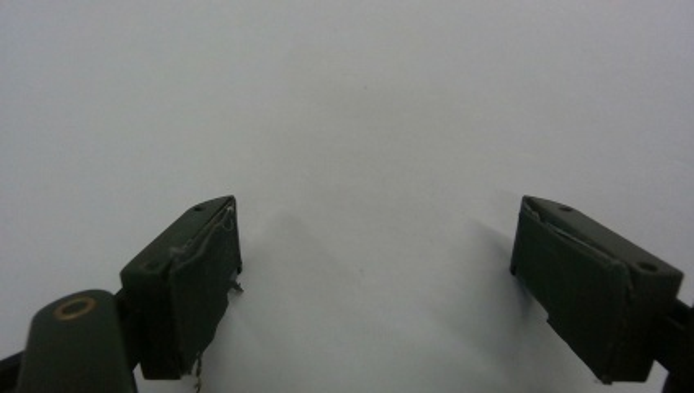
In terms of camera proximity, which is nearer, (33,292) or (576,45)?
(33,292)

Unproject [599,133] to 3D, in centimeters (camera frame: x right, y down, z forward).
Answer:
(9.3, -2.3, 13.0)

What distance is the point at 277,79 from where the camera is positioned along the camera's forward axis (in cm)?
14.1

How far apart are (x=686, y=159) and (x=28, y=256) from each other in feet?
0.721

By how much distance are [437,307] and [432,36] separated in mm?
114

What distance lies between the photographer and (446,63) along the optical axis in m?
0.146

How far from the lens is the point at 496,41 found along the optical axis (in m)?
0.153

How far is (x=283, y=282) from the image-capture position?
104mm

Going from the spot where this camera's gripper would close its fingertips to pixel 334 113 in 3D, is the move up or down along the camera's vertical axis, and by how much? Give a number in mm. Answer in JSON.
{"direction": "up", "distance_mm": 37}

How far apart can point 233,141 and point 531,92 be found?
11.5 cm

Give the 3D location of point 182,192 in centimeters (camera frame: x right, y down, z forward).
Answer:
(-5.4, -0.1, 11.7)

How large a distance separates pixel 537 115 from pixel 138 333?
0.141 m

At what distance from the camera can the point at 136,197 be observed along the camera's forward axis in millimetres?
116

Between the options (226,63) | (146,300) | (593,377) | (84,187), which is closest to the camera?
(146,300)

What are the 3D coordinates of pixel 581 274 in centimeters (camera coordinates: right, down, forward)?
(4.2, 1.4, 6.3)

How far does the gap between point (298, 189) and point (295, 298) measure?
3.6 cm

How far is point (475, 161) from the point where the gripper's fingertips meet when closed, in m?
0.042

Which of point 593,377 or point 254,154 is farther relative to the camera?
point 254,154

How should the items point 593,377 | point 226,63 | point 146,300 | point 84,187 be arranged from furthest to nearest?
point 226,63 > point 84,187 > point 593,377 > point 146,300

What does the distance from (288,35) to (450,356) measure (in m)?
0.137

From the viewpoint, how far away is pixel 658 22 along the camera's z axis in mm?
161

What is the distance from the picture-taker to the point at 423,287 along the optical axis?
0.338ft

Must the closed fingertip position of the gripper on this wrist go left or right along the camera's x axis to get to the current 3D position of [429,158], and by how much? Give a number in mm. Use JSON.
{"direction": "right", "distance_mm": 20}

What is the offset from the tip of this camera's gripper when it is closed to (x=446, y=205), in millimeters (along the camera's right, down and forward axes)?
(23, -3, 3)

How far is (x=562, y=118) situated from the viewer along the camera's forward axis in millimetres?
133

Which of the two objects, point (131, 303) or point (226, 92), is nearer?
point (131, 303)

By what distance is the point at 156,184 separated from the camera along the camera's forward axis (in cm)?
11.9
